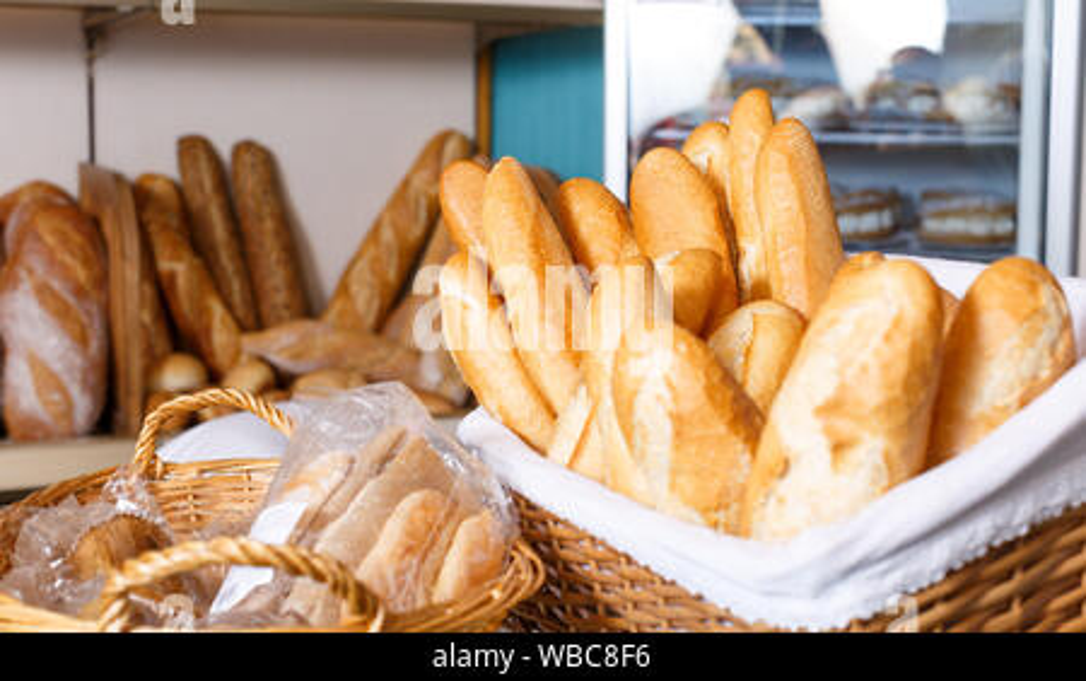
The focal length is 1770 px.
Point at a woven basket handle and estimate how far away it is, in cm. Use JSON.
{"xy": [232, 556], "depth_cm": 103.3}
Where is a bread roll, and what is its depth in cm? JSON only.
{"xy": [850, 402], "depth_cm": 110.2}
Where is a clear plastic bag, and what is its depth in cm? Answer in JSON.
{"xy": [372, 513], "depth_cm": 121.3}
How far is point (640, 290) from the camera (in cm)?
120.3
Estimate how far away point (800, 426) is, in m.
1.112
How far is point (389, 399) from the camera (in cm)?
133.6
